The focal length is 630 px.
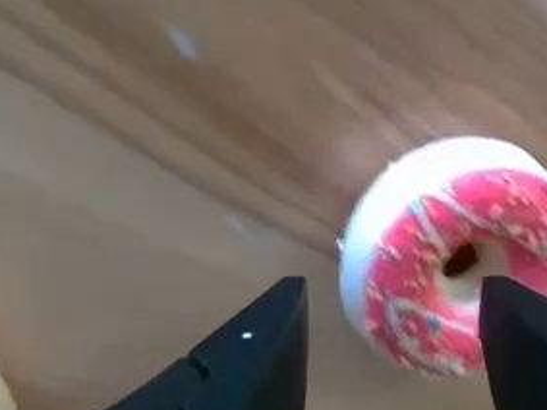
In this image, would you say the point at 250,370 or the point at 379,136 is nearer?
the point at 250,370

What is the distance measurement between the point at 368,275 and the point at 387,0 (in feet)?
0.16

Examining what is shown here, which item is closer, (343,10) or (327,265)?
(343,10)

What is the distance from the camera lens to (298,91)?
0.11m

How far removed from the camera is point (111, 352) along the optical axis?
0.13 metres

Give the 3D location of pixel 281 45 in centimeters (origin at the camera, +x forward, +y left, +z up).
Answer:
(10.9, -0.2, 2.8)

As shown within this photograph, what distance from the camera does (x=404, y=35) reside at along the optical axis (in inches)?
4.43

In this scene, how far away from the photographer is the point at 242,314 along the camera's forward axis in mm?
90

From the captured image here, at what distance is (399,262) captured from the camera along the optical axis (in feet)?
0.36

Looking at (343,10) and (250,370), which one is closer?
(250,370)

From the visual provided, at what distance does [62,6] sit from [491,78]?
0.08m

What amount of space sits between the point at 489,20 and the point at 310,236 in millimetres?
54

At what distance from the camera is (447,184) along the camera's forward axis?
4.31 inches

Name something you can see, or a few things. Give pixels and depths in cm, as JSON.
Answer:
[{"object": "small red donut", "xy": [460, 279], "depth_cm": 12.3}, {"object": "white-iced donut", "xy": [381, 219], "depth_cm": 11.3}]

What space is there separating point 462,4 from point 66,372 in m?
0.10

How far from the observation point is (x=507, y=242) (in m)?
0.12

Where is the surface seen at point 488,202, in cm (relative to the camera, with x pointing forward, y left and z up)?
(11.1, -4.0, 0.1)

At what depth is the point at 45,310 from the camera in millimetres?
120
